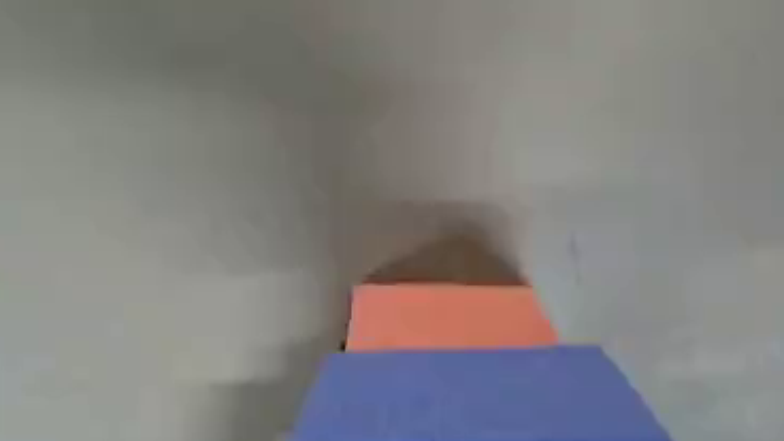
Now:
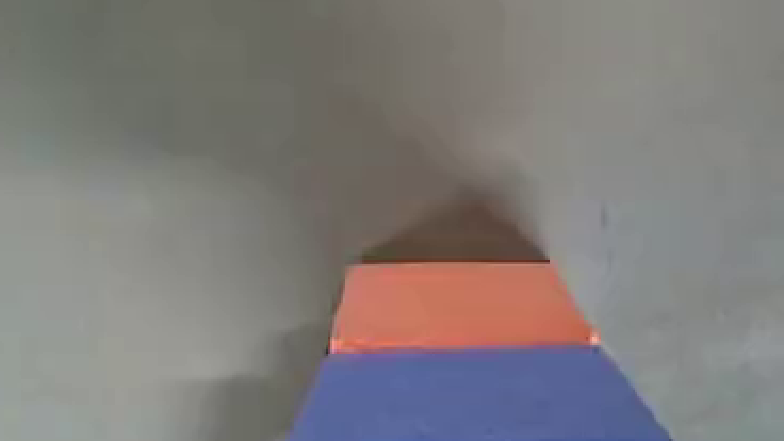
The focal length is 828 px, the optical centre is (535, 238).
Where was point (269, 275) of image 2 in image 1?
[279, 293]
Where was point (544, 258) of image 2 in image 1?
[524, 283]
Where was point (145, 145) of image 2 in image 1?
[173, 177]
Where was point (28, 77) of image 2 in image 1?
[72, 116]
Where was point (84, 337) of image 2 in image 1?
[112, 345]
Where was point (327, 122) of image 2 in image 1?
[334, 160]
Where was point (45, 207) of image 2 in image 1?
[82, 230]
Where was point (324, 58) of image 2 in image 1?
[333, 105]
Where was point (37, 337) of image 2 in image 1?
[70, 345]
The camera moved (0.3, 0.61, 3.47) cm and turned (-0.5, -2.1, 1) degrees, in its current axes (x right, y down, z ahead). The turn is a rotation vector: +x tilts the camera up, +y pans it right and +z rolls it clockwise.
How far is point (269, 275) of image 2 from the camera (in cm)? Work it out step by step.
Same point in image 1: (279, 293)
Lens distortion: small
Corrected for the turn = (279, 293) rotated by (0.5, 2.1, -1) degrees = (313, 289)
Shift in x = 313 - 269 = 44 px
Pixels from centre = 313 - 535 = -222 px
Depth = (focal length * move right - pixels from centre * move ahead) / shift = (828 * 0.3 - (-222) * 3.47) / 44 = (248.4 - (-770.34)) / 44 = 1018.74 / 44 = 23.2 cm
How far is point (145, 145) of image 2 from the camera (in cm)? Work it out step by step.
Same point in image 1: (173, 177)
Lens distortion: small
Corrected for the turn = (173, 177) rotated by (0.5, 2.1, -1) degrees = (207, 177)
Shift in x = 207 - 145 = 62 px
Pixels from centre = 207 - 535 = -328 px
Depth = (focal length * move right - pixels from centre * move ahead) / shift = (828 * 0.3 - (-328) * 3.47) / 62 = (248.4 - (-1138.16)) / 62 = 1386.56 / 62 = 22.4 cm
